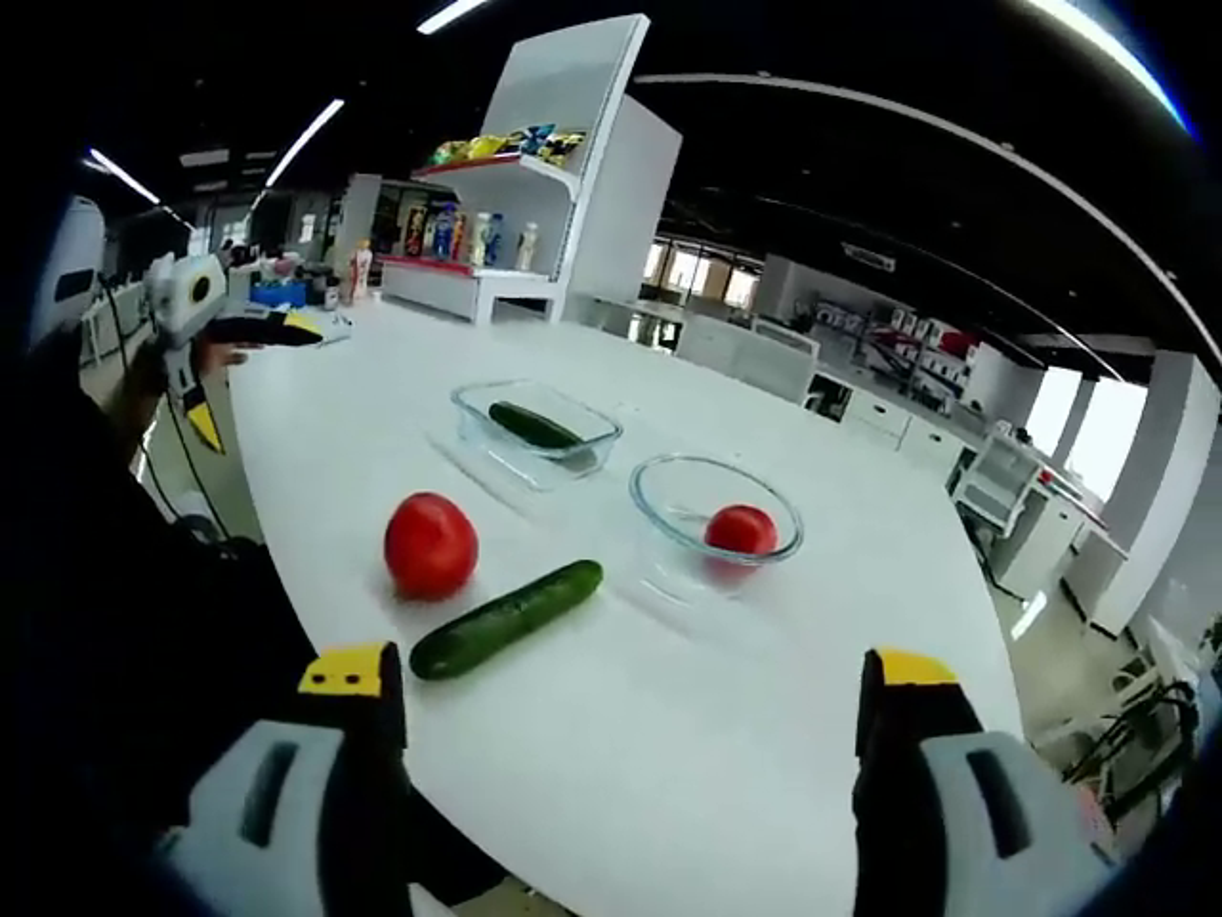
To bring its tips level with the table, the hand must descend 13.5 centimeters.
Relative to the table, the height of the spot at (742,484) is 5.5 centimeters.
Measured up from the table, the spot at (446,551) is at 4.8 centimeters.
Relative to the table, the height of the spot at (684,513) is 0.0 centimeters.
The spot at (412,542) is 5.3 centimeters above the table.
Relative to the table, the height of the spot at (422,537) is 5.6 centimeters.
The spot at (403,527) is 5.8 centimeters above the table.
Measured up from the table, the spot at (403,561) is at 4.1 centimeters.
